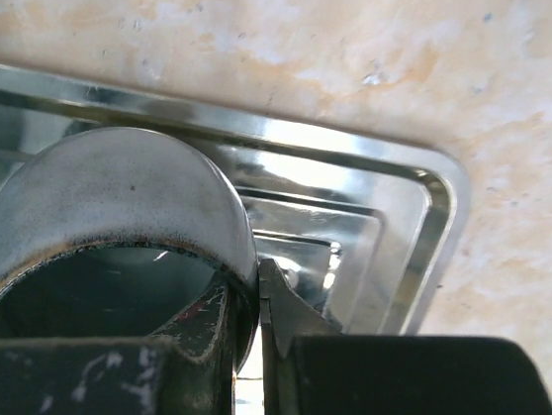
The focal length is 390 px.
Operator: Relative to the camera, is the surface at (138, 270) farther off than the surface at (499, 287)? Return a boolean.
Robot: false
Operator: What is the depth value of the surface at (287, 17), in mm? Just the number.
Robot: 178
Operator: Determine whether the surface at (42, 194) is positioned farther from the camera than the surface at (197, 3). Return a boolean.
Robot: false
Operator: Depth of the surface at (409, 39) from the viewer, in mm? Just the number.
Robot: 191
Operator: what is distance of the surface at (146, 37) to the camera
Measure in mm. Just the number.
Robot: 172
